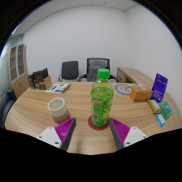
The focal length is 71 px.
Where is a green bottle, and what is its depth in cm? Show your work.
Position in the image: (101, 101)
Endpoints: (91, 97), (112, 97)
Span in the image = 112 − 91 = 21 px
Real span ≈ 5.4 cm
Depth = focal length × real span ÷ span in the image = 71 × 5.4 ÷ 21 = 18.3 cm
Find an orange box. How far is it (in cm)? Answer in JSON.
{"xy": [140, 94], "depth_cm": 33.5}
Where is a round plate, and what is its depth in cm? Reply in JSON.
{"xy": [124, 88], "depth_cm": 50.9}
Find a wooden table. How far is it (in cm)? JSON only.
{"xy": [81, 102], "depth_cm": 37.8}
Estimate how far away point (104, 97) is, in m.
0.169
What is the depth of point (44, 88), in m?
0.483
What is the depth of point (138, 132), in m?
0.067
